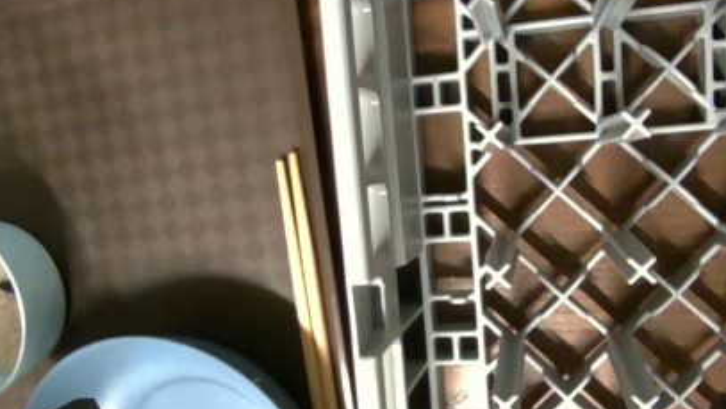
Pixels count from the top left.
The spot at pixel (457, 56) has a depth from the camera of 30.1 centimeters.
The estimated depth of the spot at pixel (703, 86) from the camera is 26.0 centimeters.
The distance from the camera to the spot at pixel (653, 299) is 27.7 centimeters.
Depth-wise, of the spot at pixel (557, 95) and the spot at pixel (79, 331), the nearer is the spot at pixel (557, 95).
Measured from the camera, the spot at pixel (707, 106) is 25.9 centimeters away.
